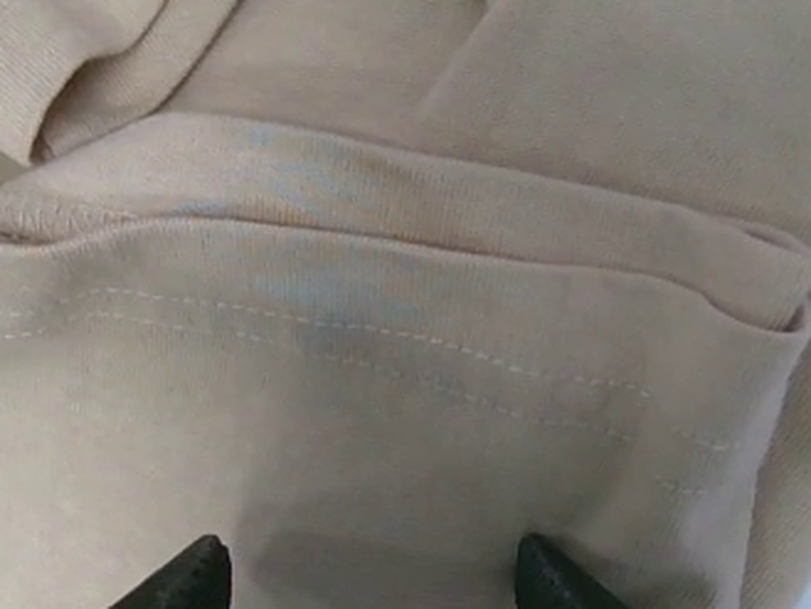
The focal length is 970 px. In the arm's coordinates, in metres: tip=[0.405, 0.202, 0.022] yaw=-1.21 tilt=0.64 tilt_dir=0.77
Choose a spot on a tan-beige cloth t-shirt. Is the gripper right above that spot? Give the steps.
Tan-beige cloth t-shirt: pixel (208, 373)
Spot straight below the gripper: (371, 557)
Offset right in the image: about -0.024 m
Offset up in the image: about 0.028 m
Image right, in the arm's axes = (cos(yaw), sin(yaw)) = (cos(-1.21), sin(-1.21)) = (0.353, -0.936)
Image up, in the arm's axes = (-sin(yaw), cos(yaw)) = (0.936, 0.353)
Move = offset right * image right + offset up * image up = -0.024 * (0.353, -0.936) + 0.028 * (0.936, 0.353) = (0.018, 0.032) m
Target = tip + move = (0.405, 0.202) + (0.018, 0.032) = (0.423, 0.234) m
Distance to move = sqrt(0.018^2 + 0.032^2) = 0.037 m
Lined up (within 0.02 m)? 0.037 >= 0.02, so no
